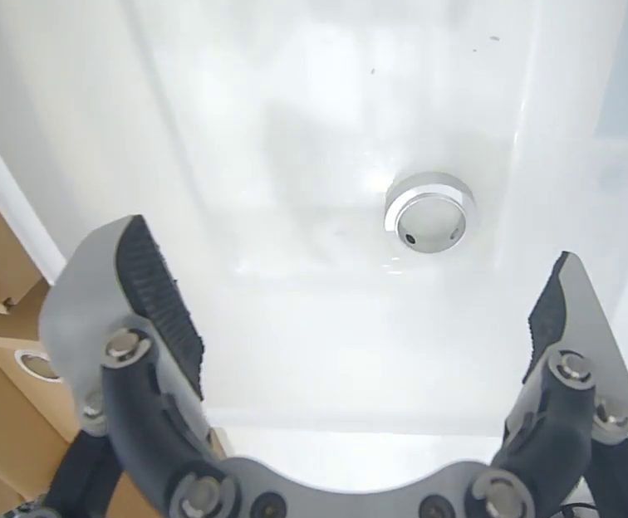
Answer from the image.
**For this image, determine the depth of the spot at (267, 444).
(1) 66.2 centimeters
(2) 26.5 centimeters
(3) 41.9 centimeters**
3

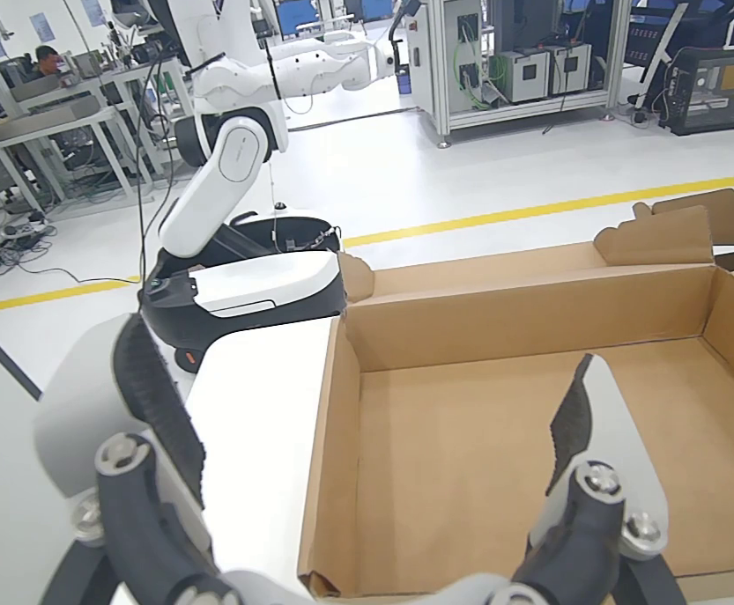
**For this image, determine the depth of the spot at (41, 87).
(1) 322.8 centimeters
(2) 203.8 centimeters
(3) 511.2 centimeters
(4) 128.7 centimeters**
1

